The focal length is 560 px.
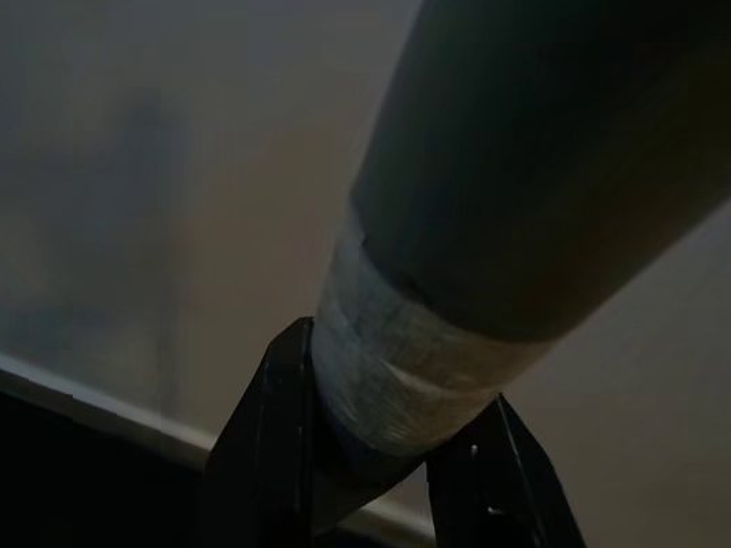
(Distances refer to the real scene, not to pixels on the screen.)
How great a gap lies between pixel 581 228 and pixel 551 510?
0.04m

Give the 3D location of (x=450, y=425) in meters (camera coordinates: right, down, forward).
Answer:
(0.010, 0.019, 0.070)

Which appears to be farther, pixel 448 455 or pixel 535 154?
pixel 448 455

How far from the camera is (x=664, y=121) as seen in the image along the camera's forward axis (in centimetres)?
4.4

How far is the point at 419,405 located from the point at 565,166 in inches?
1.29

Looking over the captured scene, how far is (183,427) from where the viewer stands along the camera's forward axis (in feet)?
2.47

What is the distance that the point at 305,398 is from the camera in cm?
7.3

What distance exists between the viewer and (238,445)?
2.66 inches

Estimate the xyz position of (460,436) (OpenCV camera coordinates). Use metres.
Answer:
(0.012, 0.021, 0.072)

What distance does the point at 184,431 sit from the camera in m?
0.76

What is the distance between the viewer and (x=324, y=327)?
0.218 feet

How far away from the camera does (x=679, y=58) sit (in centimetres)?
6.4

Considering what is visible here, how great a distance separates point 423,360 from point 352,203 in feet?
0.06

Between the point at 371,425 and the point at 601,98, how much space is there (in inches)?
1.85

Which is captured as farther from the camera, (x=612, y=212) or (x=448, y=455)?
(x=448, y=455)

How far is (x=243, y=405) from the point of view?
2.76 inches

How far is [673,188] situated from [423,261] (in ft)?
0.11

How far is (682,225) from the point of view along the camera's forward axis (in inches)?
2.08

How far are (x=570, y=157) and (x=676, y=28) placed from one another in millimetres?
32

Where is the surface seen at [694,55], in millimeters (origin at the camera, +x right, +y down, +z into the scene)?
(36, -24, 64)
